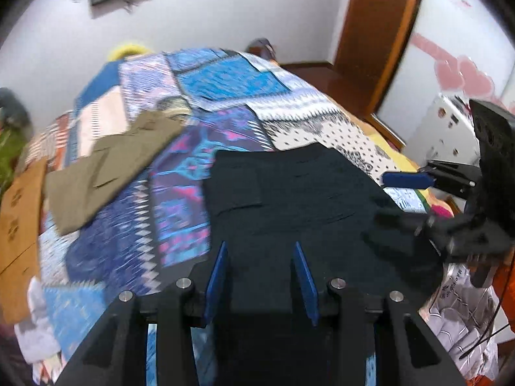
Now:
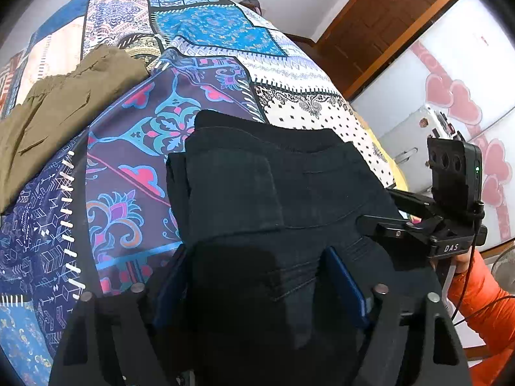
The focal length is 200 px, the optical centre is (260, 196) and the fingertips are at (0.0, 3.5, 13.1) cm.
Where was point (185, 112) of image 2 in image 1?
[213, 151]
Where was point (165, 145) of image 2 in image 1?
[202, 173]
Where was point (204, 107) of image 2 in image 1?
[226, 146]
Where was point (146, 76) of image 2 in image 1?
[183, 131]
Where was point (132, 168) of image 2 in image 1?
[183, 188]
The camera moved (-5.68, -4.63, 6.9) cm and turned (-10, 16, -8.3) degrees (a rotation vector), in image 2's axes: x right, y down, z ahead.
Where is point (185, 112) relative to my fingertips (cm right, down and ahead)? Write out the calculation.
In image 1: (213, 151)
Lens distortion: too large to triangulate
Depth ≈ 17.5 cm
Right of the camera ≈ -7.4 cm
Down from the camera ≈ -8.3 cm
Offset = (right, down, depth) - fingertips = (-7.4, -8.3, 17.5) - (0.0, 3.5, 13.1) = (-7.4, -11.8, 4.4) cm
If I closed now, would that point be between the fingertips? no
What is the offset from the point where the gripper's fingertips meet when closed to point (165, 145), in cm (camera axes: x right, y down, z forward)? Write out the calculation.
In image 1: (202, 173)
Lens distortion: too large to triangulate
Depth ≈ 15.2 cm
Right of the camera ≈ -8.0 cm
Down from the camera ≈ -4.3 cm
Offset = (right, down, depth) - fingertips = (-8.0, -4.3, 15.2) - (0.0, 3.5, 13.1) = (-8.0, -7.8, 2.1) cm
If I closed now, would that point be between the fingertips? no
